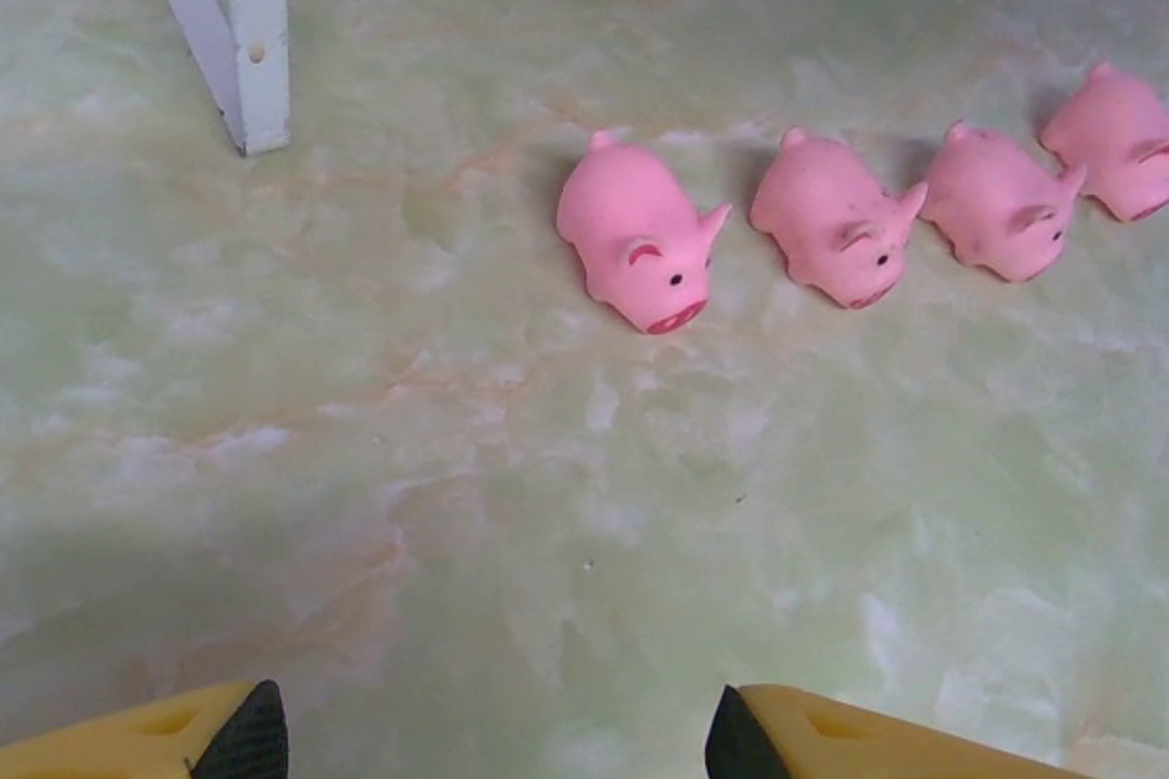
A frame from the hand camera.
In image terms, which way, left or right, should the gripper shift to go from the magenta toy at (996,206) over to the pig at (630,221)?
Left
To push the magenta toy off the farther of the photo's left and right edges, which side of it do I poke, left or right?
Right
